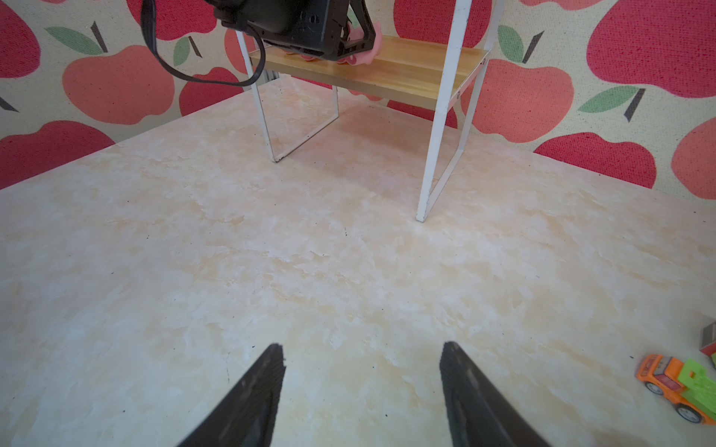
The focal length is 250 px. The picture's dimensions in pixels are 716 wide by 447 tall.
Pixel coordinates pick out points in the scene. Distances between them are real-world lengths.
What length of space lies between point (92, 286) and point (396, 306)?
35.7 cm

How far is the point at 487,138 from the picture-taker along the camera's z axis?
1.684 feet

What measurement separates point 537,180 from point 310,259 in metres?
0.394

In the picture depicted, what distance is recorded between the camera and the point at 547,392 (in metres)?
0.224

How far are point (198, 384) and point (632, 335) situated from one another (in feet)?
1.410

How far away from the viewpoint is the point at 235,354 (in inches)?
9.69

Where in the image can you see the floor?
(349,251)

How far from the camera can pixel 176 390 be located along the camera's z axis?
0.226 metres

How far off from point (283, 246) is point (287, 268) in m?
0.034

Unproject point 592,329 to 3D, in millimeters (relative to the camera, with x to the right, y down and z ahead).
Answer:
(241, 115, 260)

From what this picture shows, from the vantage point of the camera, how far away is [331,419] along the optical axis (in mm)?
213

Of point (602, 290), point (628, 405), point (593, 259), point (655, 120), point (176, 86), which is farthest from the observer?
point (176, 86)

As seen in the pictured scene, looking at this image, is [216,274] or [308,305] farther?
[216,274]

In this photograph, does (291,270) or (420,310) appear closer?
(420,310)

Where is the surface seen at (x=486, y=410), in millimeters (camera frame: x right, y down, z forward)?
(31, 47, 63)

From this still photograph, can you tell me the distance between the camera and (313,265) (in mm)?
313

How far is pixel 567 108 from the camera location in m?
0.438

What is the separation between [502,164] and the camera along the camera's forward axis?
1.487 ft
